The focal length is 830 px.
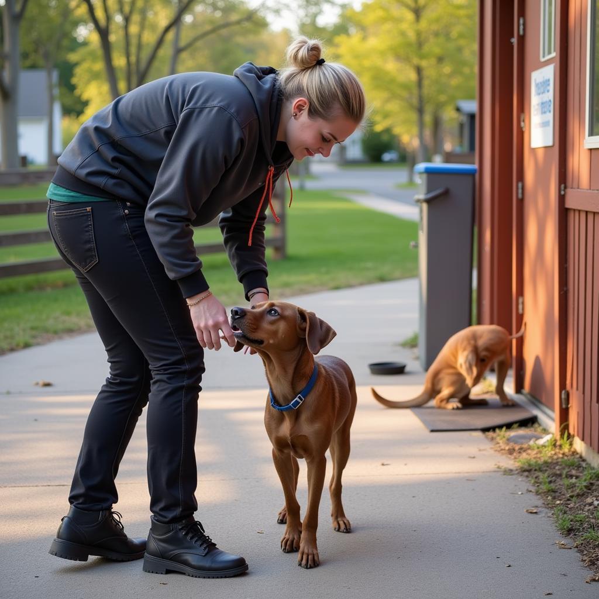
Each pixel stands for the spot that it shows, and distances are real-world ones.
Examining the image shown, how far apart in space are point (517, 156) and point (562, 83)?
1.26m

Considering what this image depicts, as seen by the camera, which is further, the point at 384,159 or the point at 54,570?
the point at 384,159

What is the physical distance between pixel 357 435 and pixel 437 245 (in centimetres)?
208

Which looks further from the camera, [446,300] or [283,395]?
[446,300]

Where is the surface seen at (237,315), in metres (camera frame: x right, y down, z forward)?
(-0.24, 0.06, 3.25)

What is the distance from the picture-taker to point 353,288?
1121 centimetres

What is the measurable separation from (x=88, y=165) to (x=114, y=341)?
2.32 feet

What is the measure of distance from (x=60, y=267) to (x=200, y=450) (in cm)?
736

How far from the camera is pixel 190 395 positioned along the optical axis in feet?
10.5

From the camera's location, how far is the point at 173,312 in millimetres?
3176

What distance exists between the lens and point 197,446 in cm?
492

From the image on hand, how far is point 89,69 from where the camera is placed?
129 feet

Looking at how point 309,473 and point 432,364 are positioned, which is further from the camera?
point 432,364

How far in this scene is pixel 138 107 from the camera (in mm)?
3113

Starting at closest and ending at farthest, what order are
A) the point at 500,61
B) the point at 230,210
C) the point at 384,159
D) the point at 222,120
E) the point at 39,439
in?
the point at 222,120
the point at 230,210
the point at 39,439
the point at 500,61
the point at 384,159

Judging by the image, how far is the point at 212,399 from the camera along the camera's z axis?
5.97 meters

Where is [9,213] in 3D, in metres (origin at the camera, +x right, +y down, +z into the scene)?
(-3.84, -1.14, 11.03)

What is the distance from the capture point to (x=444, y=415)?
18.0ft

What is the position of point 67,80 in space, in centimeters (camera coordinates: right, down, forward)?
(-2169, -2049, 7781)

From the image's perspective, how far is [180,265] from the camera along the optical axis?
297 cm

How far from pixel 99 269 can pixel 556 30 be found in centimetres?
300

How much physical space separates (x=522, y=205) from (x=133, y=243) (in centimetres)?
354

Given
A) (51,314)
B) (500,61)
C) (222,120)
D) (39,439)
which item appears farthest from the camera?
(51,314)
